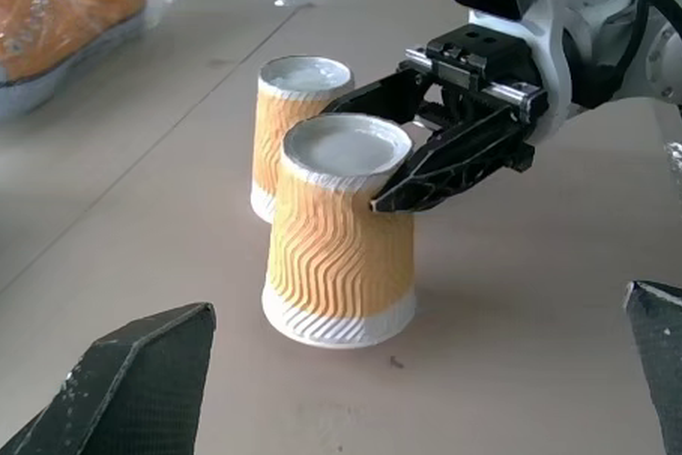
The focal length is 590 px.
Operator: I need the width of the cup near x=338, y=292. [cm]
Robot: Best guess: 6.3 cm.
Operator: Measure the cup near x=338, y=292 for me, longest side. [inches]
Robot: Approximately 4.2 in.
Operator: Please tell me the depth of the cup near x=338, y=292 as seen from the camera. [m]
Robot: 0.267 m from the camera.
